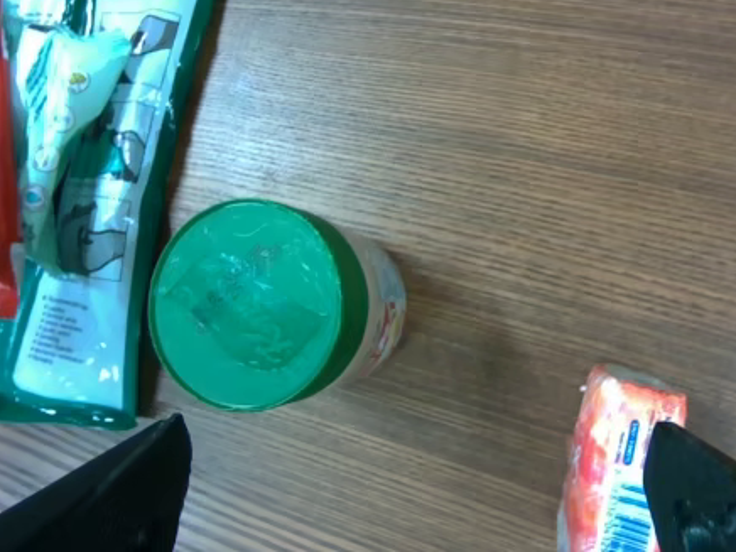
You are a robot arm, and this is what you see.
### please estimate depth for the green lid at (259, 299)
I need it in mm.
The depth is 167 mm.

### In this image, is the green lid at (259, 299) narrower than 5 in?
yep

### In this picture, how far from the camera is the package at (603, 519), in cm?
16.6 cm or so.

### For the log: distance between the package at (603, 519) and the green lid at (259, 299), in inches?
About 4.9 in.

